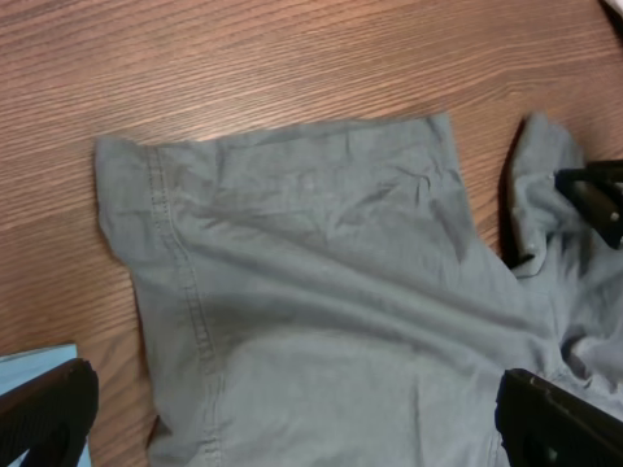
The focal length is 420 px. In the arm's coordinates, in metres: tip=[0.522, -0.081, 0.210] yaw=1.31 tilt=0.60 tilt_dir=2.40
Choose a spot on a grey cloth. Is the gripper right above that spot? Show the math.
Grey cloth: at (340, 318)
Going straight down, the gripper lands at: (207, 300)
Offset right in the image ~ 0.102 m
Offset up in the image ~ -0.016 m
Image right, in the arm's axes = (cos(yaw), sin(yaw)) = (cos(1.31), sin(1.31)) = (0.258, 0.966)
Image up, in the arm's axes = (-sin(yaw), cos(yaw)) = (-0.966, 0.258)
Move = offset right * image right + offset up * image up = 0.102 * (0.258, 0.966) + (-0.016) * (-0.966, 0.258) = (0.042, 0.094) m
Target = tip + move = (0.522, -0.081) + (0.042, 0.094) = (0.564, 0.013) m
Distance to move = sqrt(0.042**2 + 0.094**2) = 0.103 m
Lined up (within 0.02 m)? 0.103 >= 0.02, so no
